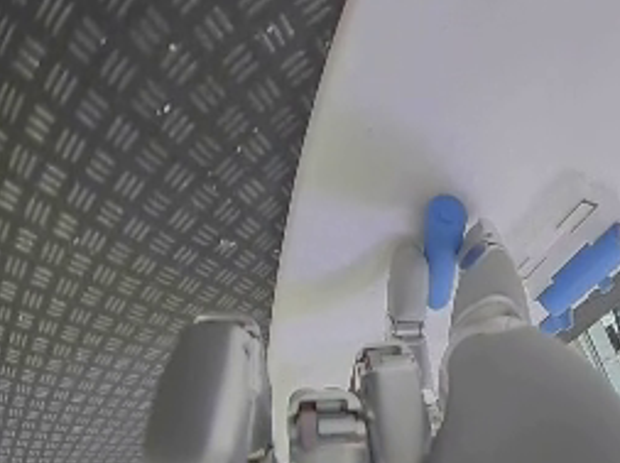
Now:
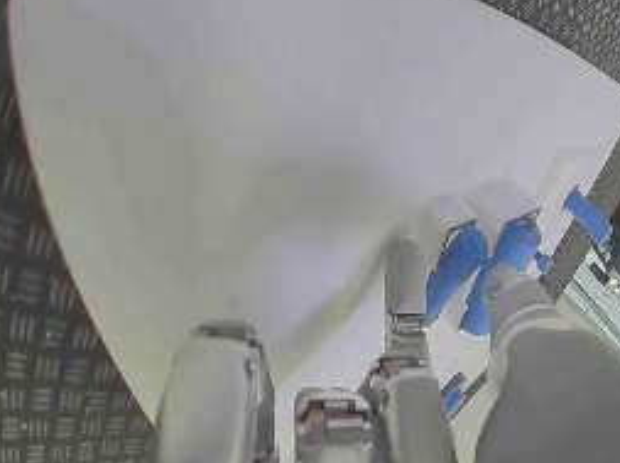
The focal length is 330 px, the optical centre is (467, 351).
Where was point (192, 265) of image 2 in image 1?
[429, 72]
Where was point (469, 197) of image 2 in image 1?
[593, 182]
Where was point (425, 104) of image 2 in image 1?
[613, 84]
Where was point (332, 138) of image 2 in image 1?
[561, 61]
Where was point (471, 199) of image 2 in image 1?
[595, 185]
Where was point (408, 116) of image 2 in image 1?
[601, 85]
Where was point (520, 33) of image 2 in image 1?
out of view
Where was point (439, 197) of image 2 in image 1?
[580, 166]
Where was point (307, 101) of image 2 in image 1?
[566, 21]
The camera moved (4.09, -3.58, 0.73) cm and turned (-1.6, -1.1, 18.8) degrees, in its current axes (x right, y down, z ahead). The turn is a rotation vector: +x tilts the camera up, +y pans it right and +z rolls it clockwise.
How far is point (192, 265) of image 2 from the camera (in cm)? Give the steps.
In image 1: (429, 72)
Lens distortion: too large to triangulate
Estimated depth ≈ 6.3 cm
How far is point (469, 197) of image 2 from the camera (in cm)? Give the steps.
In image 1: (593, 182)
Lens distortion: too large to triangulate
Estimated depth ≈ 14.5 cm
